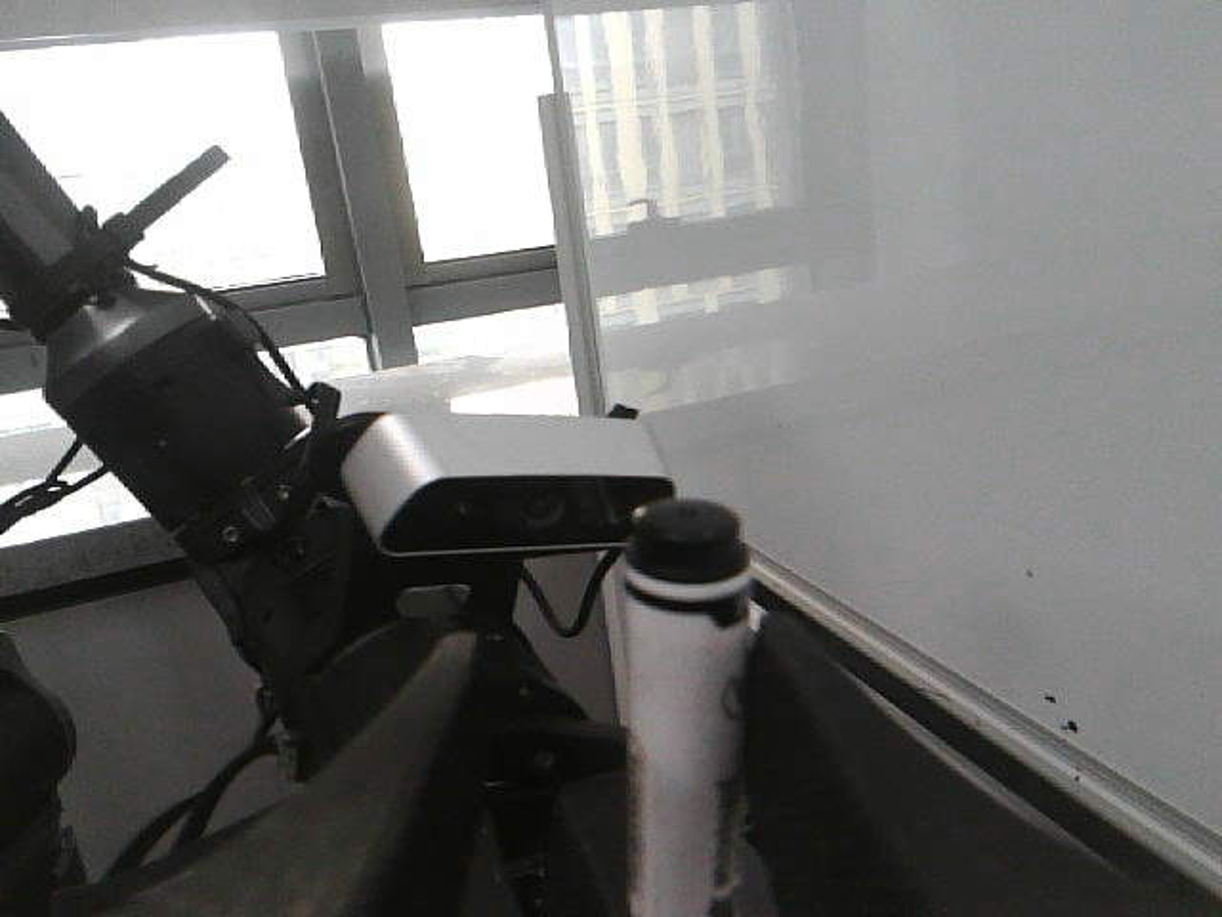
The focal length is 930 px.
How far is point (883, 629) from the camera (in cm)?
44.5
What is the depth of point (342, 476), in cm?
20.5
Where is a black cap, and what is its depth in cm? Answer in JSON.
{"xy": [684, 539], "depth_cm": 10.7}
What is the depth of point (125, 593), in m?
0.71
